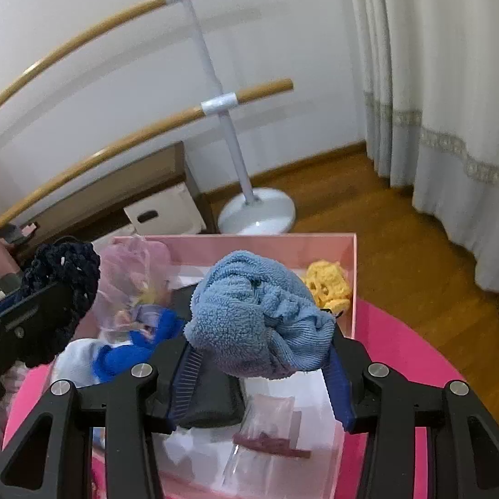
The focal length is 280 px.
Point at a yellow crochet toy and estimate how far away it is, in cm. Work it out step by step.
Position in the image: (326, 282)
Edges: (316, 261), (343, 312)
Apparent size = sqrt((343 - 316)^2 + (312 - 261)^2) = 58 px
Real size ≈ 4.5 cm
Depth = focal length * real size / apparent size = 280 * 4.5 / 58 = 21.7 cm
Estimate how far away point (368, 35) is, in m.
0.937
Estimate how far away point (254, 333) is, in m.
0.087
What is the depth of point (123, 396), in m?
0.063
